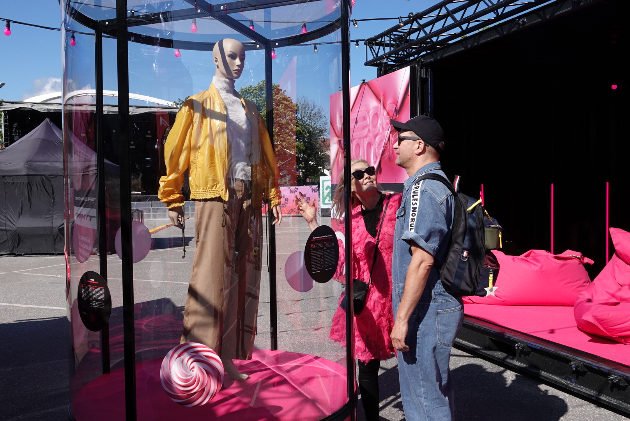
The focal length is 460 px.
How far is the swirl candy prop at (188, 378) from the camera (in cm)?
173.5
